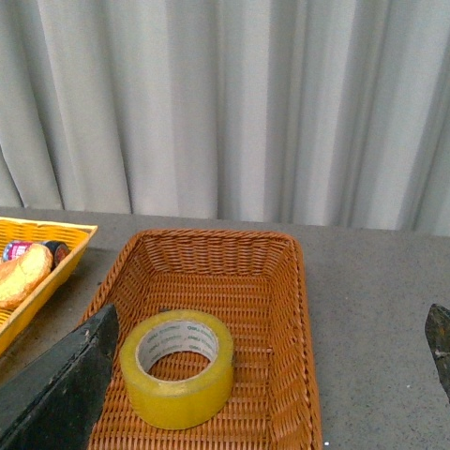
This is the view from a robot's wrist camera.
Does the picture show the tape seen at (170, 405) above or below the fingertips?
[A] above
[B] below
[B] below
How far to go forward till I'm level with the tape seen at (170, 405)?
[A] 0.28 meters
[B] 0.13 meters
[B] 0.13 meters
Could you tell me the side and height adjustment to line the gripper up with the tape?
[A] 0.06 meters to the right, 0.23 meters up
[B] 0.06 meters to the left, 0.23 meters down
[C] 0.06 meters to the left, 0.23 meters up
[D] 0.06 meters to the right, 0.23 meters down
[B] 0.06 meters to the left, 0.23 meters down
